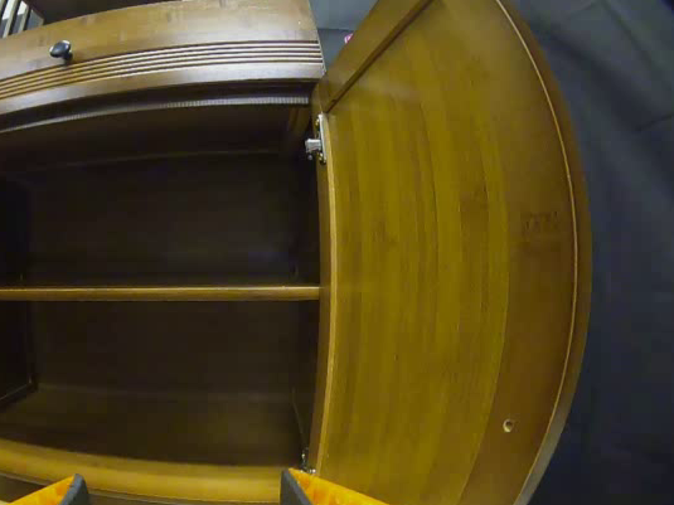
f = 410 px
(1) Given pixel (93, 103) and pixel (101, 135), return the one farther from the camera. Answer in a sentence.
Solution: Of the pair pixel (93, 103) and pixel (101, 135), the one farther out is pixel (101, 135).
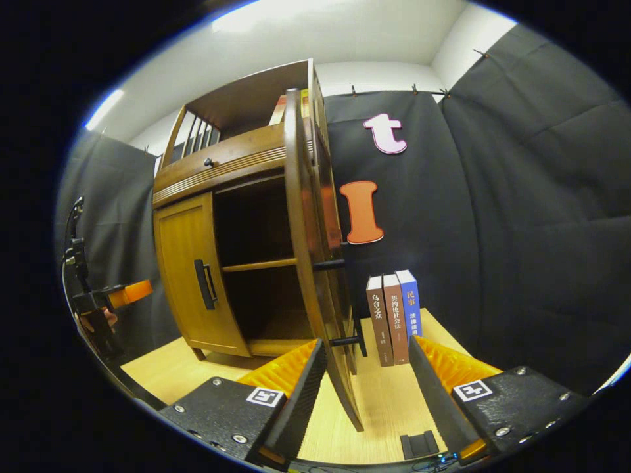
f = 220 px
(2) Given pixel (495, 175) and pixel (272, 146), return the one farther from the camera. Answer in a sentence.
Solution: Of the pair pixel (495, 175) and pixel (272, 146), the one farther out is pixel (495, 175).
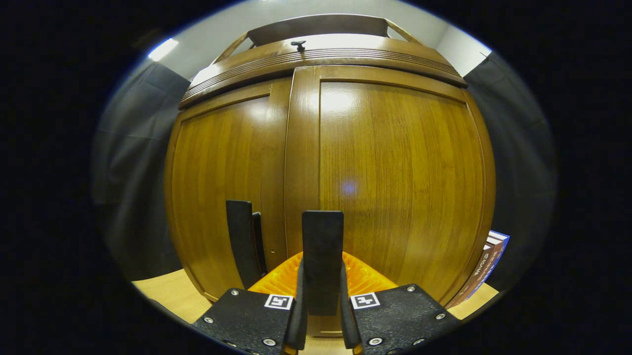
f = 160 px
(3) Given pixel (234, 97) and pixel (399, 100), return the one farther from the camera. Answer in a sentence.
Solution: Of the pair pixel (234, 97) and pixel (399, 100), the one farther out is pixel (234, 97).
